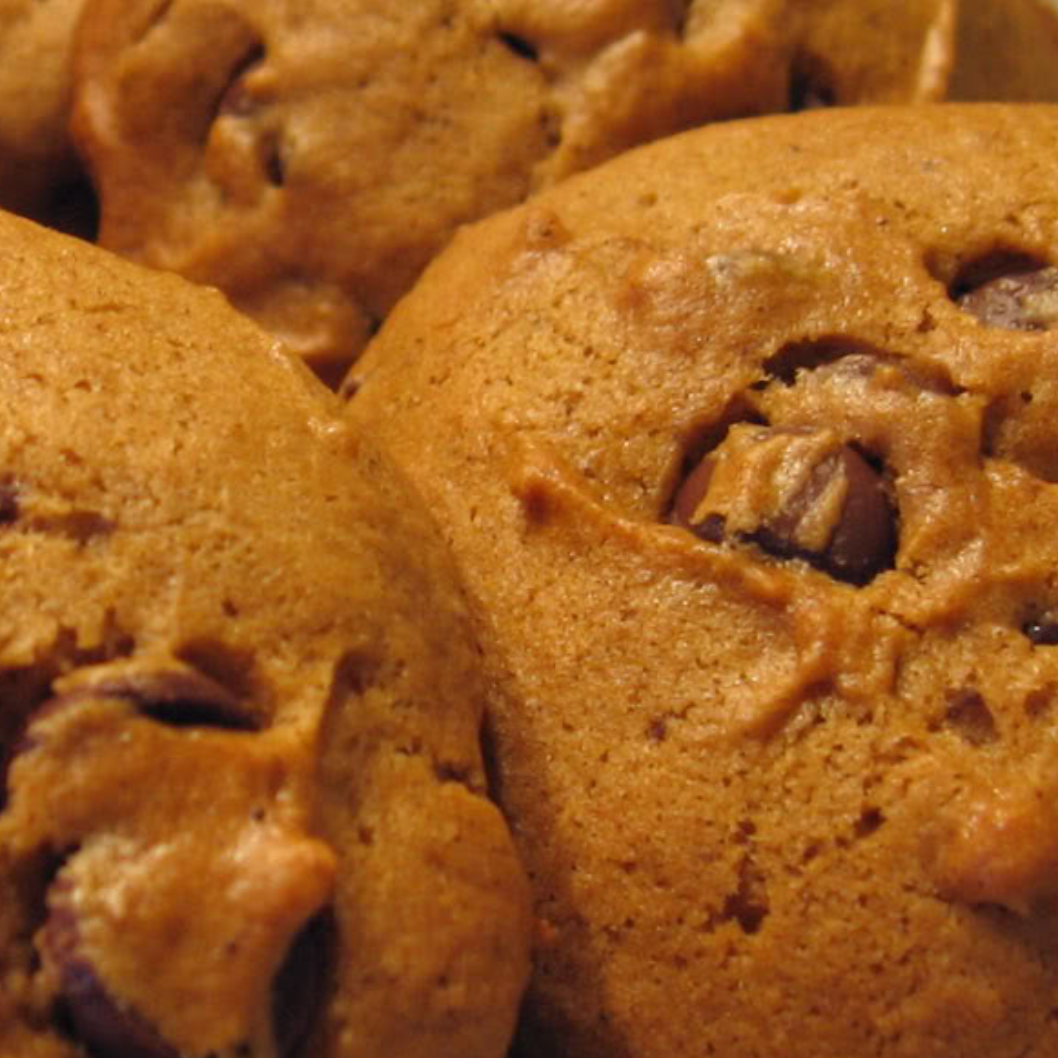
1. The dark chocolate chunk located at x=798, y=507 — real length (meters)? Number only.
0.012
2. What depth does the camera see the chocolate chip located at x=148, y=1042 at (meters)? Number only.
0.129
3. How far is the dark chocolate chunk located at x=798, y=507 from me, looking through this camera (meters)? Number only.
0.149
